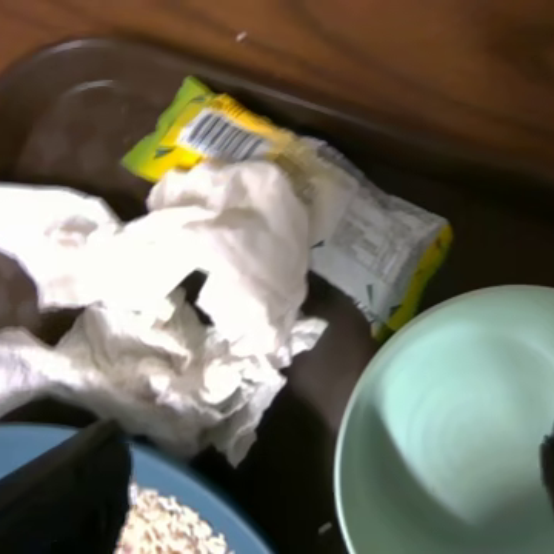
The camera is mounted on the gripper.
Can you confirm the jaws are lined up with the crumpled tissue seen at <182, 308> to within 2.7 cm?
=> no
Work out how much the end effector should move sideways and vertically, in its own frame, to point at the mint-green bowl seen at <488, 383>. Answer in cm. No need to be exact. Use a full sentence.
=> Aligning the claw with the mint-green bowl seen at <488, 383> in gripper coordinates takes 7 cm to the right and 6 cm down.
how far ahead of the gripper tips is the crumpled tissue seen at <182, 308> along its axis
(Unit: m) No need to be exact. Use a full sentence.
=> Counting only the direction the gripper points, the crumpled tissue seen at <182, 308> is ahead of the jaw tips by 0.10 m.
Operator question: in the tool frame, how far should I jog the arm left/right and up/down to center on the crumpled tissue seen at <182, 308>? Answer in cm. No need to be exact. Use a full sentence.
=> To line the gripper up with the crumpled tissue seen at <182, 308> in its own frame, it should move 6 cm to the left and 2 cm down.
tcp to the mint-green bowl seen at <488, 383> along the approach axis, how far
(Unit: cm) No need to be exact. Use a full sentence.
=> In the gripper's forward direction, the gap from the tips to the mint-green bowl seen at <488, 383> measures 10 cm.
